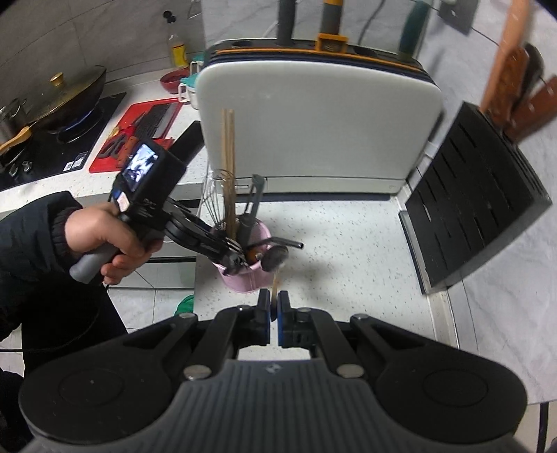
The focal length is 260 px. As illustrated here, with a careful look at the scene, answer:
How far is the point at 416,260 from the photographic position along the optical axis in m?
0.389

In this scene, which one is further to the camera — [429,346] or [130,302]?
[130,302]

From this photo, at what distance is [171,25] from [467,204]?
946 mm

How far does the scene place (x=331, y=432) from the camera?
0.122 ft

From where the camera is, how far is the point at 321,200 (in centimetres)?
51.1

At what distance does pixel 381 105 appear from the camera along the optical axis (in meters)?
0.322

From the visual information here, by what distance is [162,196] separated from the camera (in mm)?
246

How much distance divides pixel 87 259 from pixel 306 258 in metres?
0.338

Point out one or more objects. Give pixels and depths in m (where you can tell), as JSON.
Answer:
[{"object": "white appliance", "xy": [313, 115], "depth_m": 0.342}, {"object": "black knife block", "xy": [477, 206], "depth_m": 0.242}, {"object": "wok", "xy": [52, 94]}, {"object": "pink mesh utensil holder", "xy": [244, 277]}, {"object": "red board", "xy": [128, 118], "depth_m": 0.664}, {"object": "steel ladle", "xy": [275, 258], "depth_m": 0.339}]

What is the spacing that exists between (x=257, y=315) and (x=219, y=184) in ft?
1.287

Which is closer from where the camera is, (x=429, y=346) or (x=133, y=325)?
(x=429, y=346)

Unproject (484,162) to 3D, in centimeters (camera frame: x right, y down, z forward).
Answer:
(24.2, -8.4, 22.1)

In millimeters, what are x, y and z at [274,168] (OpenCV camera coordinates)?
(-2, -113, 434)

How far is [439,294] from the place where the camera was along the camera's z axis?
1.224ft

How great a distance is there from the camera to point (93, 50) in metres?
0.629

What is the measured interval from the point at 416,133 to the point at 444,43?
0.599 feet

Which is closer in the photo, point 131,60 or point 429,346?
point 429,346

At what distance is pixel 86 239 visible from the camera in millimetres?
230
